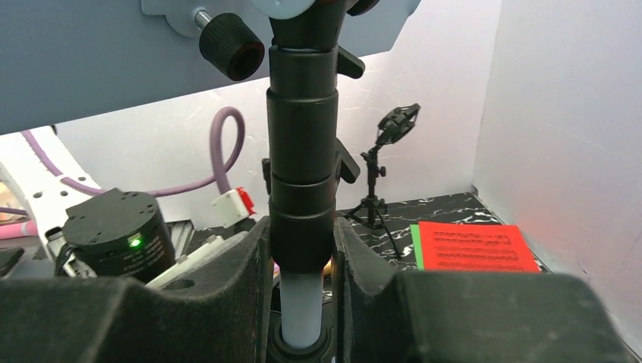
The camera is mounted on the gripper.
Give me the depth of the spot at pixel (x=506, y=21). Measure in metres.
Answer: Looks like 0.665 m.
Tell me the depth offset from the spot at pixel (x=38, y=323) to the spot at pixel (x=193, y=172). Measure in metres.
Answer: The spot at pixel (x=193, y=172) sits 0.713 m further back.
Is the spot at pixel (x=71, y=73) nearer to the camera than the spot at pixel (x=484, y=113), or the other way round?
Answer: The spot at pixel (x=71, y=73) is the nearer one.
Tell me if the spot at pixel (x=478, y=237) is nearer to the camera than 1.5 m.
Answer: yes
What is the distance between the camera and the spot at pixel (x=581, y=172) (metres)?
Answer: The camera is 0.541 m from the spot at pixel (x=581, y=172).
